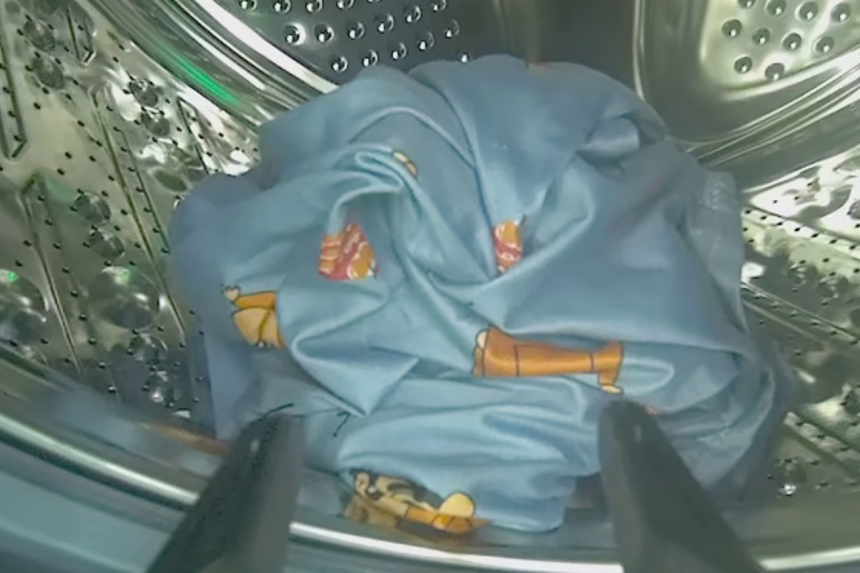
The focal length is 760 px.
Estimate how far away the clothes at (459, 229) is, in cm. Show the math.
Real size ≈ 12.0 cm
Endpoints: (422, 65), (530, 535)
Size in the image = √((530 − 422)² + (535 − 65)²) = 482 px
Distance from the camera = focal length × real size ÷ size in the image = 760 × 12.0 ÷ 482 = 18.9 cm
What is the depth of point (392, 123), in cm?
17.2
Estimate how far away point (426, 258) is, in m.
0.17
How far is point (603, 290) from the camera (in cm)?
18.6
